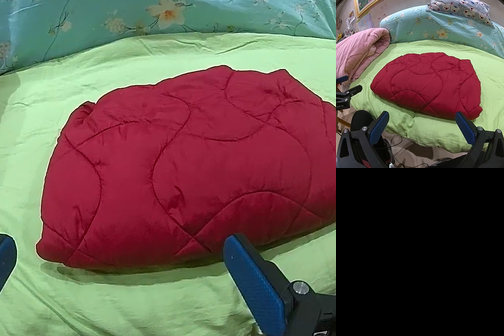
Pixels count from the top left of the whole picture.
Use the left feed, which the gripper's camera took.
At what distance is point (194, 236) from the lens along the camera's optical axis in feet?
0.871

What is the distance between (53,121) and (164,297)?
0.423 m

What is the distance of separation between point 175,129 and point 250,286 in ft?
0.856

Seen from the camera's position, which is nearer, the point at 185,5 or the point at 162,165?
the point at 162,165

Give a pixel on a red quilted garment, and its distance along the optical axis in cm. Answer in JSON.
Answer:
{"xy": [204, 166], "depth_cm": 28.7}

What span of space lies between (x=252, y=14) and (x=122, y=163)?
66.2 cm

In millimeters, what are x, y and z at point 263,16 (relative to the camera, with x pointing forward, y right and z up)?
(641, 329, 470)

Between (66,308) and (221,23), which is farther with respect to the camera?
(221,23)

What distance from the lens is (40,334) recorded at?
230 millimetres

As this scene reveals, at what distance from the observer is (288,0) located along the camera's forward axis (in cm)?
62.5

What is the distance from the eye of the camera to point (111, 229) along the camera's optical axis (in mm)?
257

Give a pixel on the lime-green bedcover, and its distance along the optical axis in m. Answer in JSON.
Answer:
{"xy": [4, 158], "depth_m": 0.426}

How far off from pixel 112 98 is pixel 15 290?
34.2 centimetres

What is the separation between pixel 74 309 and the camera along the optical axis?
258 mm

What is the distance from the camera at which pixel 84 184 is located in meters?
0.285

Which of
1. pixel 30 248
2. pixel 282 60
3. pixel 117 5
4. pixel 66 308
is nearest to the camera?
pixel 66 308

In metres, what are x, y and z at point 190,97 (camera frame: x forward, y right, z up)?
(0.390, 0.040, 0.113)

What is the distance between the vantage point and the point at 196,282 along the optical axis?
0.290 meters

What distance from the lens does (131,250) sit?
26.0 centimetres
